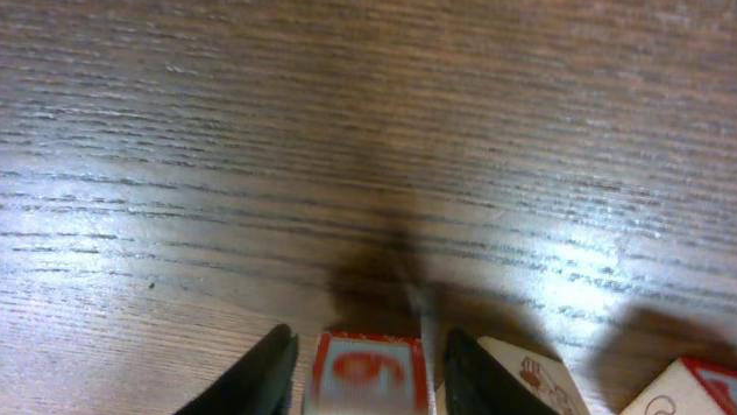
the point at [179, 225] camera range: 3.8 inches.
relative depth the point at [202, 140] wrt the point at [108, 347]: -1.2 inches.
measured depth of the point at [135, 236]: 3.9 inches.
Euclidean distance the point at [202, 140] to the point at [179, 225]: 1.0 inches.
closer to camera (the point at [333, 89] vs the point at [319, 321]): The point at [333, 89].
